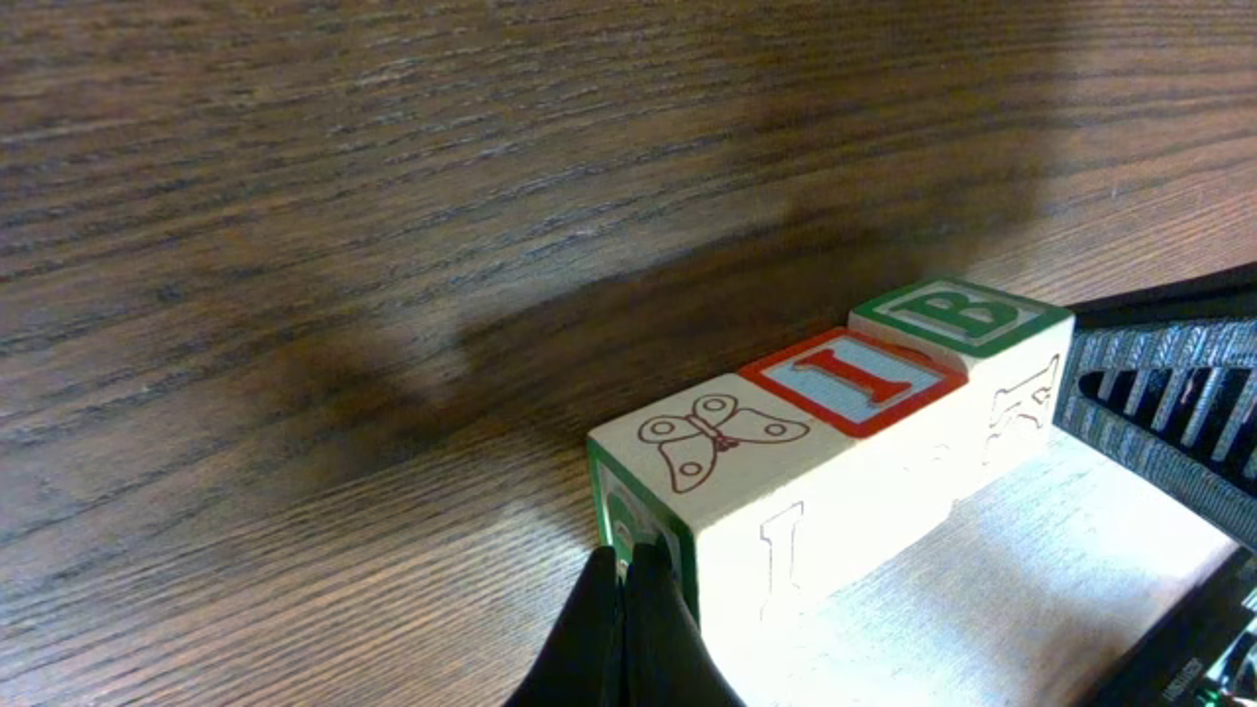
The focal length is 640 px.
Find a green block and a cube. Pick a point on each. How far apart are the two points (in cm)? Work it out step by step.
Green block: pixel (963, 315), depth: about 12.3 cm
Cube: pixel (996, 334), depth: about 11.6 cm
Offset across the image: about 0.5 cm
Depth offset = 12.3 - 11.6 = 0.7 cm
Straight-line distance = sqrt(offset across the image^2 + depth offset^2) = sqrt(0.5^2 + 0.7^2) = 0.9 cm
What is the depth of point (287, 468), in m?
0.083
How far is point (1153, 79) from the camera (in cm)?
16.7
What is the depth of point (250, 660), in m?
0.089
